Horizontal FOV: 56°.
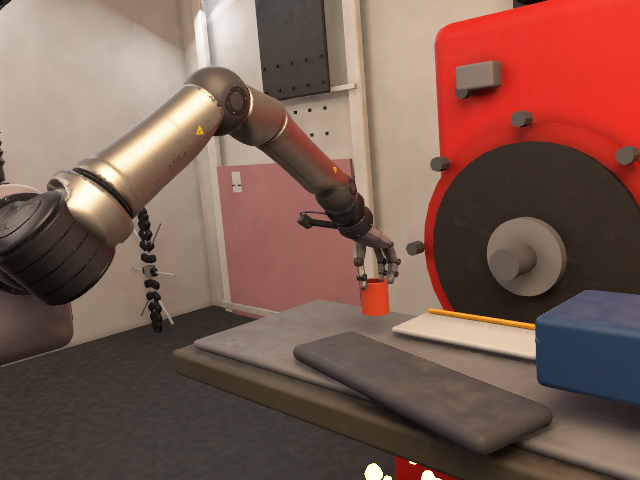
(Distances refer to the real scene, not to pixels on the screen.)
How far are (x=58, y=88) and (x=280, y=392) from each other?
3766 mm

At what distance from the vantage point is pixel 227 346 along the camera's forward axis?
1.15 m

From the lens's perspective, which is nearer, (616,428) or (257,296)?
(616,428)

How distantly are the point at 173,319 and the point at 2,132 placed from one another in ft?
5.90

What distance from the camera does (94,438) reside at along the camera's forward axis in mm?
2781

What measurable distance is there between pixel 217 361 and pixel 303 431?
5.511 ft

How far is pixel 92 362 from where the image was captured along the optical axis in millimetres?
3857

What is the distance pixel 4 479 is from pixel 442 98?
229.1cm

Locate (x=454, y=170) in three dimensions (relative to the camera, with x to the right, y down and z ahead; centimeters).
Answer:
(33.6, -17.4, 151.1)

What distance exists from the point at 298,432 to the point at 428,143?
166.9 centimetres

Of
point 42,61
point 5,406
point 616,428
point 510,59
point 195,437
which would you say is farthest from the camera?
point 42,61

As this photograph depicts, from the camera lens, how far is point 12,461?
2.63m

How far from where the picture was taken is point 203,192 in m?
4.90

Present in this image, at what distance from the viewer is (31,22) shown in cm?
394.4

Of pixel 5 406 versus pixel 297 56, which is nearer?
pixel 5 406

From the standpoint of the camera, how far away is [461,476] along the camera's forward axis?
74.8 cm

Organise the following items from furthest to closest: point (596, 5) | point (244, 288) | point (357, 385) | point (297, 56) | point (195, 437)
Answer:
point (244, 288) → point (297, 56) → point (195, 437) → point (596, 5) → point (357, 385)

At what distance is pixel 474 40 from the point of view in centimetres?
145.8

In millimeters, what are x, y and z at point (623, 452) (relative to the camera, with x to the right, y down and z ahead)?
(334, 234, 665)

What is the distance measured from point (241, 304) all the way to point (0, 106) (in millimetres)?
2119

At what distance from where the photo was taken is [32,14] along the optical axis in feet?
12.95

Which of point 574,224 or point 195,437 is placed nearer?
point 574,224

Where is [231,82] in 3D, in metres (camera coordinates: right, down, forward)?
(-0.112, -0.200, 0.767)
